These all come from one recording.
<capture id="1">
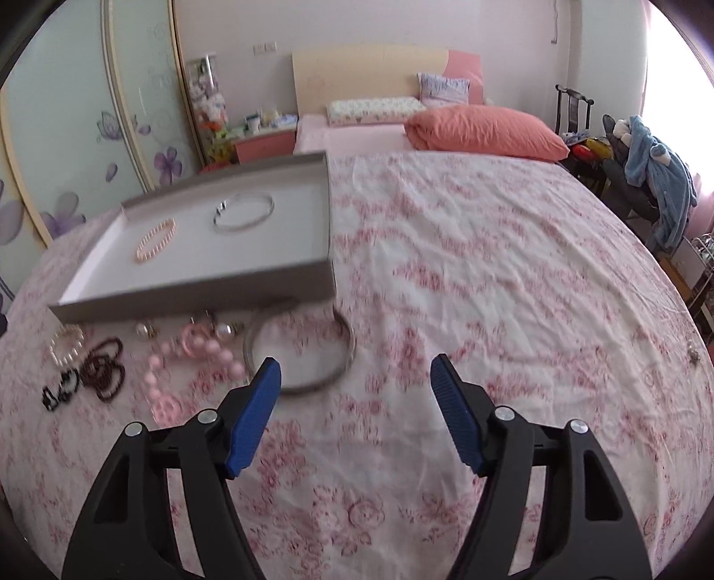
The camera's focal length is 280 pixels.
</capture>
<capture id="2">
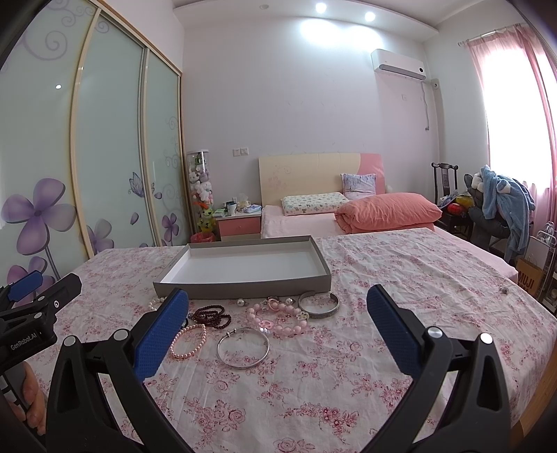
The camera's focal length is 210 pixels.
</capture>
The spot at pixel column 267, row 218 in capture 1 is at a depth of 25.6 centimeters.
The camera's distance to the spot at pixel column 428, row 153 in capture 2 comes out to 236.0 centimeters.
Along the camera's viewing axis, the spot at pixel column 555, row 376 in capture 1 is 13.0 centimeters out.
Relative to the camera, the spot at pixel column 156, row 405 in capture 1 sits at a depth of 12.9 centimeters.
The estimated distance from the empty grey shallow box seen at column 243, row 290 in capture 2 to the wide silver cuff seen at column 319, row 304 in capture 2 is 12.5 centimeters.
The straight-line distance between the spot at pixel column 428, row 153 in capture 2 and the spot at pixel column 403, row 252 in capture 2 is 284.0 centimeters.
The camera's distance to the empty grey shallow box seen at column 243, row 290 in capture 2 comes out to 34.2 centimeters.
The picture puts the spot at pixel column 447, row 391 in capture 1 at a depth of 9.4 centimeters.
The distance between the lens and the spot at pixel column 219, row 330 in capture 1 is 15.9 centimeters.
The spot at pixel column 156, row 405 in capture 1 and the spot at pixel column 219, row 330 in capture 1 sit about 6.8 centimeters from each other.
